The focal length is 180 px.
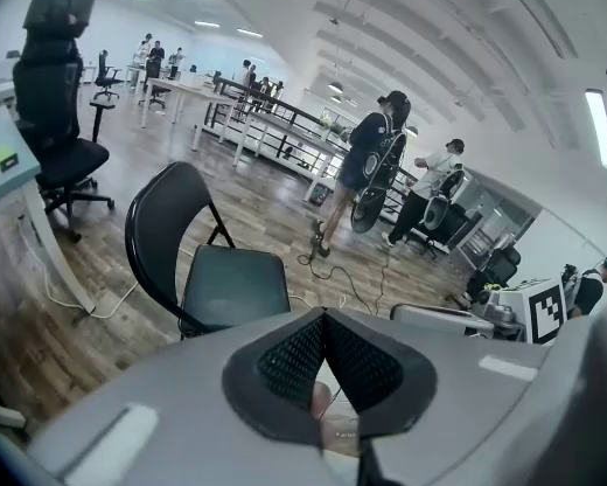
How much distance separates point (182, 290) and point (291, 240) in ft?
3.205

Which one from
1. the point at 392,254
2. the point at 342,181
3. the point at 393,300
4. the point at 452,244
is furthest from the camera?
the point at 452,244

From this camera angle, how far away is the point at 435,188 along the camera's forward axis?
5.598 feet

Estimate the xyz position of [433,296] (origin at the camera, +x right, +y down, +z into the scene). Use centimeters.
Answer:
(166.8, 74.4, 191.7)

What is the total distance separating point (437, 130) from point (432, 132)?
0.178m

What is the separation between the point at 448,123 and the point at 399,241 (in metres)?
4.805

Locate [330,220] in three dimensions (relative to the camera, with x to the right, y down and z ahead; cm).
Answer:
(24.3, -20.3, 154.5)

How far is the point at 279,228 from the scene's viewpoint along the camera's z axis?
5.571 ft

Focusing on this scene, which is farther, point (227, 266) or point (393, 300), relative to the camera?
point (393, 300)

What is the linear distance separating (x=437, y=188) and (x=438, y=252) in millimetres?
2163

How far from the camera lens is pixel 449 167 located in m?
1.500

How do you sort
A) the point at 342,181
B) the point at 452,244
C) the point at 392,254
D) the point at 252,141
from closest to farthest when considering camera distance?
the point at 342,181
the point at 392,254
the point at 252,141
the point at 452,244

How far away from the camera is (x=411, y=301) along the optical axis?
166.5 centimetres

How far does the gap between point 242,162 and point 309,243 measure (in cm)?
163.5

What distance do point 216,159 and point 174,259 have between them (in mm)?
2274

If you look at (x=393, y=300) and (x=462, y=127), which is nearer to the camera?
(x=393, y=300)

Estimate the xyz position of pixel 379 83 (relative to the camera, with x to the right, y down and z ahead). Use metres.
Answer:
(2.355, -5.110, 3.966)

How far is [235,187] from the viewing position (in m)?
1.862

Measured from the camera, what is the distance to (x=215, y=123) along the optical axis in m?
2.715

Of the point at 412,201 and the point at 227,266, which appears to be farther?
the point at 412,201

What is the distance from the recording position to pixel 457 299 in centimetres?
207.8

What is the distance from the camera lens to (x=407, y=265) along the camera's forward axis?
7.257ft

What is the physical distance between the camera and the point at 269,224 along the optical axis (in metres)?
1.662
